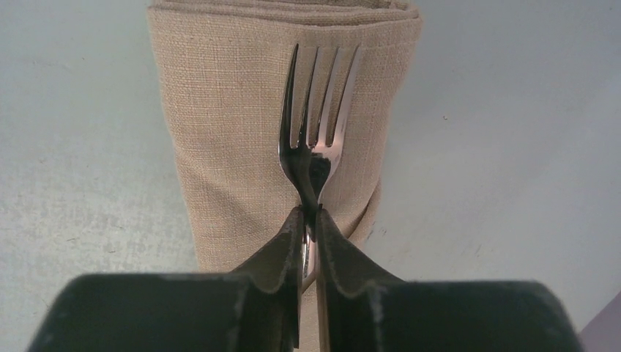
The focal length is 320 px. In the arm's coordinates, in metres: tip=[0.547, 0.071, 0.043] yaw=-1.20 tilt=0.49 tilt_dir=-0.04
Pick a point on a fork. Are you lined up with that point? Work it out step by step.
Fork: at (309, 159)
Spot straight below the gripper: (304, 197)
Gap right in the image ≈ 0.001 m
Gap up in the image ≈ 0.024 m
Image right, in the arm's axes = (cos(yaw), sin(yaw)) = (cos(-1.20), sin(-1.20)) = (0.362, -0.932)
Image up, in the arm's axes = (-sin(yaw), cos(yaw)) = (0.932, 0.362)
Move = gap right × image right + gap up × image up = 0.001 × (0.362, -0.932) + 0.024 × (0.932, 0.362) = (0.023, 0.008) m
Goal = tip + move = (0.547, 0.071) + (0.023, 0.008) = (0.570, 0.079) m
Distance to move = √(0.023² + 0.008²) = 0.024 m
Lined up (within 0.02 m)? 0.024 ≥ 0.02, so no
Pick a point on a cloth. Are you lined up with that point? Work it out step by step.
Cloth: at (222, 40)
Spot straight below the gripper: (304, 197)
Gap right in the image ≈ -0.032 m
Gap up in the image ≈ 0.075 m
Image right, in the arm's axes = (cos(yaw), sin(yaw)) = (cos(-1.20), sin(-1.20)) = (0.362, -0.932)
Image up, in the arm's axes = (-sin(yaw), cos(yaw)) = (0.932, 0.362)
Move = gap right × image right + gap up × image up = -0.032 × (0.362, -0.932) + 0.075 × (0.932, 0.362) = (0.058, 0.057) m
Goal = tip + move = (0.547, 0.071) + (0.058, 0.057) = (0.605, 0.128) m
Distance to move = √(0.058² + 0.057²) = 0.081 m
Lined up (within 0.02 m)? 0.081 ≥ 0.02, so no
